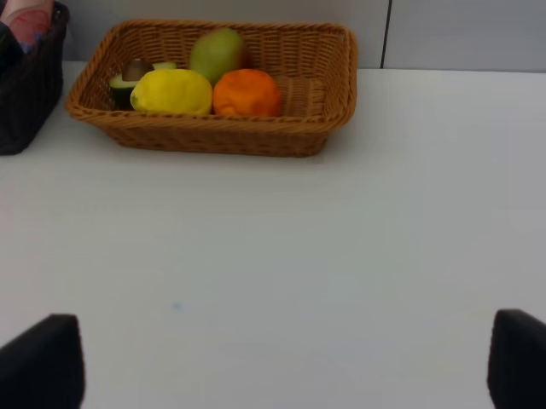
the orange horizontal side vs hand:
Left.
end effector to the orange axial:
43.9 centimetres.
